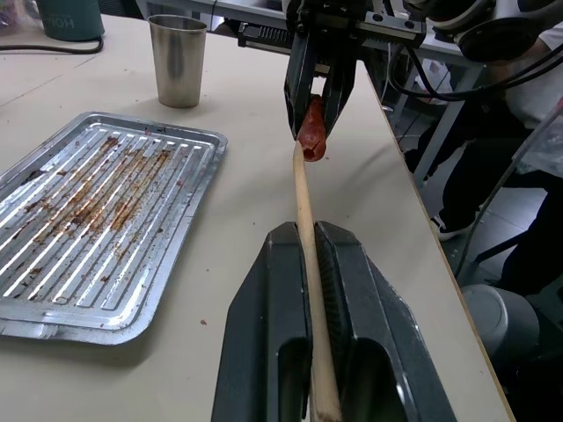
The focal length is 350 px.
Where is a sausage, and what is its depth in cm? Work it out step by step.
Position in the image: (311, 136)
Opposite edges: (300, 128), (325, 128)
Apparent size = 325 - 300 = 25 px
True size ≈ 1.3 cm
Depth = focal length · true size / apparent size = 350 · 1.3 / 25 = 18.2 cm
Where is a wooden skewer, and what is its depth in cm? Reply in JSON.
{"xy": [325, 404], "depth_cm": 6.1}
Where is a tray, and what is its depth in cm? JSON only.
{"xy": [98, 206], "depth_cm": 24.6}
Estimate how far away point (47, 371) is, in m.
0.16
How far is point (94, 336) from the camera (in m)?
0.17
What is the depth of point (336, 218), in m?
0.29
